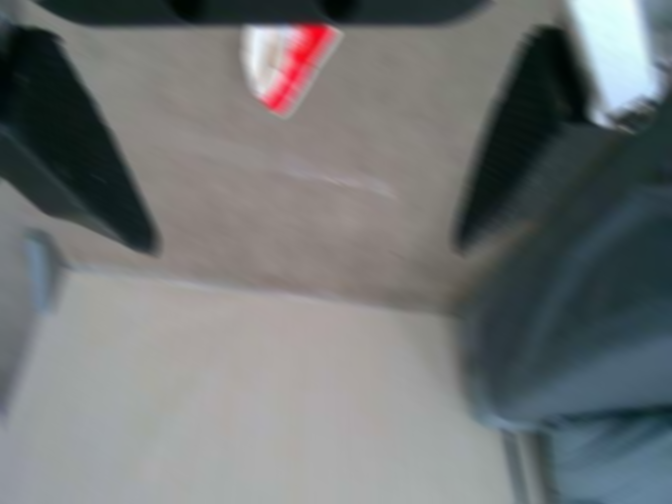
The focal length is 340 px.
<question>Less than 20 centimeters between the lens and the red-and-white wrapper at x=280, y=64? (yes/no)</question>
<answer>No.</answer>
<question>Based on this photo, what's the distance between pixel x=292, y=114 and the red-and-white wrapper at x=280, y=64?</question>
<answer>Around 14.0 centimeters.</answer>
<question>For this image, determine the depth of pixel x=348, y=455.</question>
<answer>Around 92.9 centimeters.</answer>
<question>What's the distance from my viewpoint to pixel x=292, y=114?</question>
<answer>Around 63.3 centimeters.</answer>
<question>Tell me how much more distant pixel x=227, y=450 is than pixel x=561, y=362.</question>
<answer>Around 15.8 centimeters.</answer>
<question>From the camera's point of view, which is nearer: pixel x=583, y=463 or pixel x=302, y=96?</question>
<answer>Pixel x=302, y=96.</answer>
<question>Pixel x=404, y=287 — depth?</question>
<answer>Around 106.5 centimeters.</answer>
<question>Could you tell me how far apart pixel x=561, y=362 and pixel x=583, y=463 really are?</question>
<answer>Around 31.7 centimeters.</answer>
